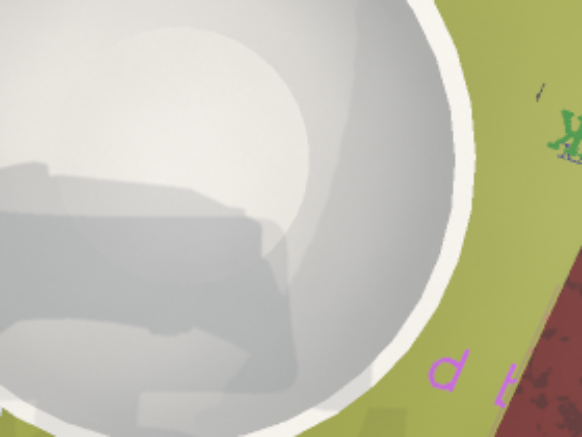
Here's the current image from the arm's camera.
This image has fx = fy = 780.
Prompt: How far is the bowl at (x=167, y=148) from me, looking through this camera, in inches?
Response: 5.6 inches

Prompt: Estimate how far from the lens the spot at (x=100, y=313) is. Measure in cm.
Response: 14.0 centimeters

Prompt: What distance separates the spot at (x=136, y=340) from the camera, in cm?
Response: 14.0 centimeters

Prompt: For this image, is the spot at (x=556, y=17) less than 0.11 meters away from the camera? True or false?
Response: False

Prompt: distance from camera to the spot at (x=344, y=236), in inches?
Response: 5.5 inches

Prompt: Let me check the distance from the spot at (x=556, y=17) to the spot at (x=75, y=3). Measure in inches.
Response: 3.3 inches

